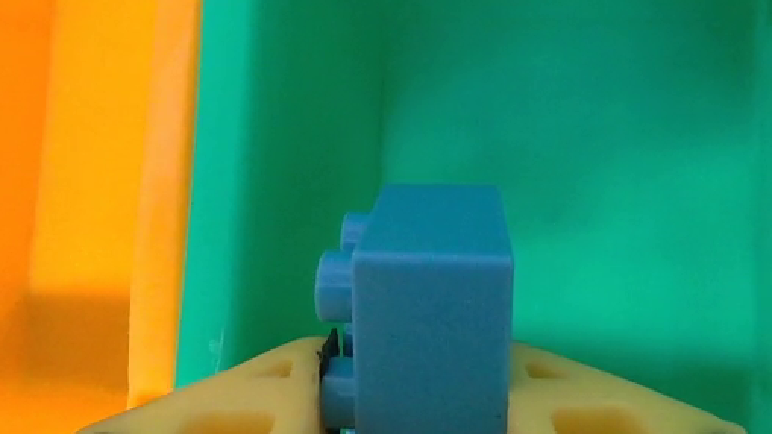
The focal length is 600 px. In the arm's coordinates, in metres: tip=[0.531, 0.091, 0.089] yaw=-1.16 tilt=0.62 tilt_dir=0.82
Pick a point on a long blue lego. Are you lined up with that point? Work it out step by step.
Long blue lego: pixel (420, 272)
Spot straight below the gripper: (413, 371)
Offset right in the image: about 0.009 m
Offset up in the image: about 0.018 m
Image right, in the arm's axes = (cos(yaw), sin(yaw)) = (cos(-1.16), sin(-1.16)) = (0.399, -0.917)
Image up, in the arm's axes = (-sin(yaw), cos(yaw)) = (0.917, 0.399)
Move = offset right * image right + offset up * image up = 0.009 * (0.399, -0.917) + 0.018 * (0.917, 0.399) = (0.020, -0.001) m
New position = tip + move = (0.531, 0.091) + (0.020, -0.001) = (0.551, 0.090) m
Length of the move = sqrt(0.020^2 + (-0.001)^2) = 0.02002 m
Lined up (within 0.02 m)? 0.02002 >= 0.02, so no
